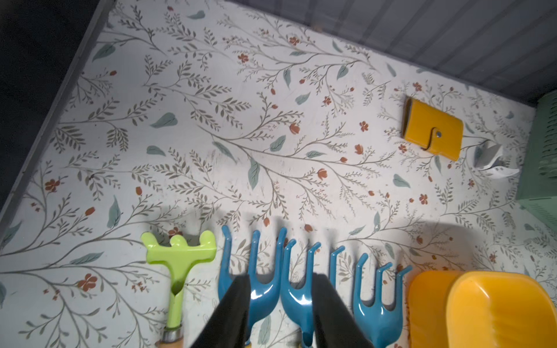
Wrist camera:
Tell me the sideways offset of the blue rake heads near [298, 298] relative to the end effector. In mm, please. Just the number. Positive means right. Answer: 24
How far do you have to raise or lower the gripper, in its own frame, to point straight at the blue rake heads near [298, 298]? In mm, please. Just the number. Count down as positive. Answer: 143
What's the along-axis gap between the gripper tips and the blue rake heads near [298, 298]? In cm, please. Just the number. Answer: 8.4
